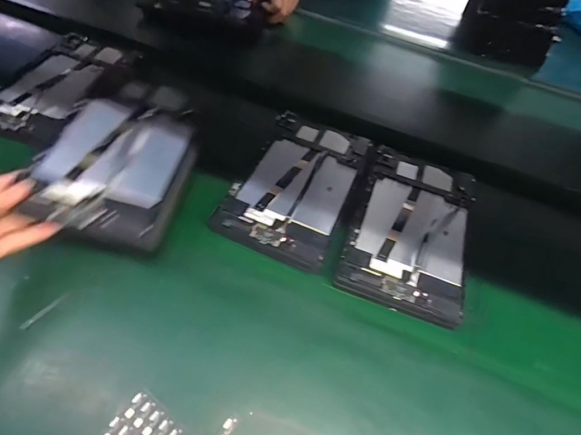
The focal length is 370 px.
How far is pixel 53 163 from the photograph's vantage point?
1.362ft

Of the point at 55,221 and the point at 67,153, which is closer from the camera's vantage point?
the point at 55,221

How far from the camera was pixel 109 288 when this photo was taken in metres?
0.41

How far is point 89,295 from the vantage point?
1.321 feet

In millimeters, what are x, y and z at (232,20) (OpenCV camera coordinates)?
(-119, -412, 756)

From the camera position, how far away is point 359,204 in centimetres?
50.0

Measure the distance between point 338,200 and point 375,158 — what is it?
105mm

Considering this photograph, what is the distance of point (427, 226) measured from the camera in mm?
479

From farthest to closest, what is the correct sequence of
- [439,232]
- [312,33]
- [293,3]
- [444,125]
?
[312,33] → [444,125] → [293,3] → [439,232]

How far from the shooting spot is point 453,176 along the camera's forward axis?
544 mm

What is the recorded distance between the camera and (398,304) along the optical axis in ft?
1.38

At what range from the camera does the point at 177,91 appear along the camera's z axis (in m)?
0.51

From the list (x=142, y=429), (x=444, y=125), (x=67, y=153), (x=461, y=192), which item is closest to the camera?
(x=142, y=429)

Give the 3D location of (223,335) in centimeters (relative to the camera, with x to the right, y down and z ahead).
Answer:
(-8.6, 15.2, 47.3)

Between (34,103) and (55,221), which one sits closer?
(55,221)

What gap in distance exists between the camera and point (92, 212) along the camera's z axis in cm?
38.9

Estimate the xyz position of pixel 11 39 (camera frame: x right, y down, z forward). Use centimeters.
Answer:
(-52.6, -33.6, 68.8)

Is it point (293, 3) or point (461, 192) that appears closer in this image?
point (461, 192)

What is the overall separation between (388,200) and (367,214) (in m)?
0.04

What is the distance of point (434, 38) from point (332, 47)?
0.37m

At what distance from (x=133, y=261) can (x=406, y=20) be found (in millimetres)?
858

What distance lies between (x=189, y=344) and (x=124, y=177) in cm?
21.6

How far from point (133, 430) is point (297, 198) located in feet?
1.02
